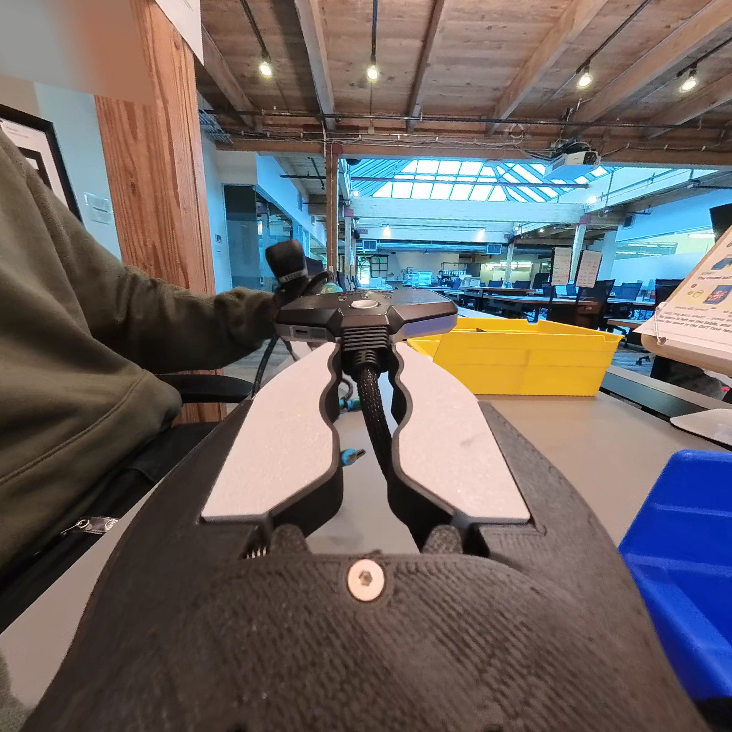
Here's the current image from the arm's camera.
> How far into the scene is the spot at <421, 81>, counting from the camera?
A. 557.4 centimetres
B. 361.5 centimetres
B
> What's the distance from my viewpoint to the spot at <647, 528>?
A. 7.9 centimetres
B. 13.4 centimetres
B
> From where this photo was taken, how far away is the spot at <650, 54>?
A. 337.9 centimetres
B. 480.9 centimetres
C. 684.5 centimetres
A
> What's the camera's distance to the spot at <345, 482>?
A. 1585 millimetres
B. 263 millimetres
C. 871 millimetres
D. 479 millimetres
B
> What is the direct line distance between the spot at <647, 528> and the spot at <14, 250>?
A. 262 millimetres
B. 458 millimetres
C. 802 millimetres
B
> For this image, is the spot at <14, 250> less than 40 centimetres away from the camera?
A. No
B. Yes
B
